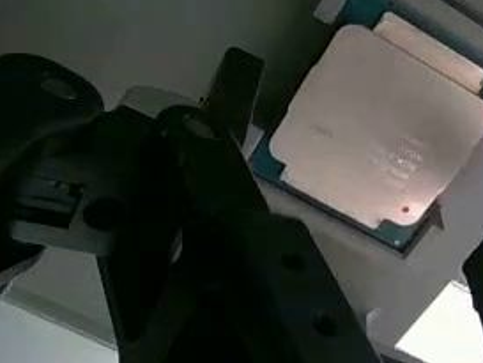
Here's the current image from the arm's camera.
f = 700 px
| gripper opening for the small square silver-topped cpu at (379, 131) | 4.3cm |
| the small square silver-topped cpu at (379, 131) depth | 16.4cm |
